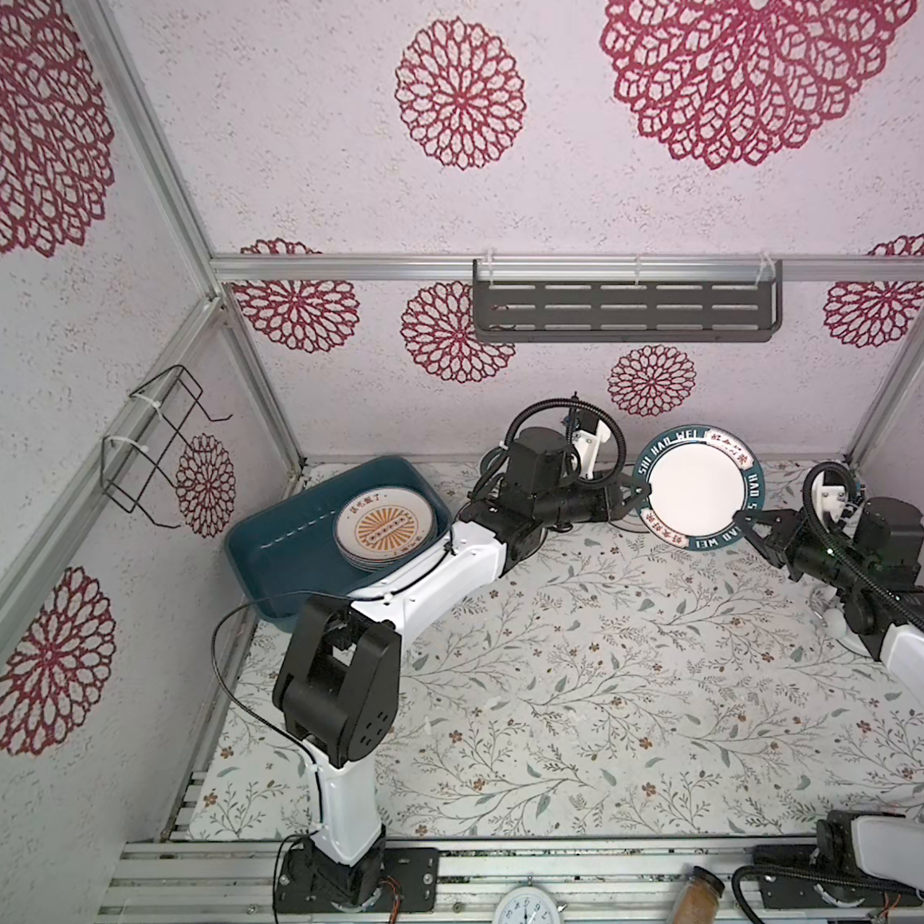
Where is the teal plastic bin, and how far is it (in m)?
(330, 539), 1.052 m
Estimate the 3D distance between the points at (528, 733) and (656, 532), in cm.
35.7
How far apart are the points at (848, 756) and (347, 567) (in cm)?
85.1
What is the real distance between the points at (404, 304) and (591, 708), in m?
0.74
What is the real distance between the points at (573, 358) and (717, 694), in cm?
64.4
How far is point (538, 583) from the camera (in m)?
1.05
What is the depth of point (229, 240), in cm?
93.3
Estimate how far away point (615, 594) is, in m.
1.04
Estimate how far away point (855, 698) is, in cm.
91.5
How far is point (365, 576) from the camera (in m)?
0.99
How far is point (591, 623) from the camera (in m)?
1.00
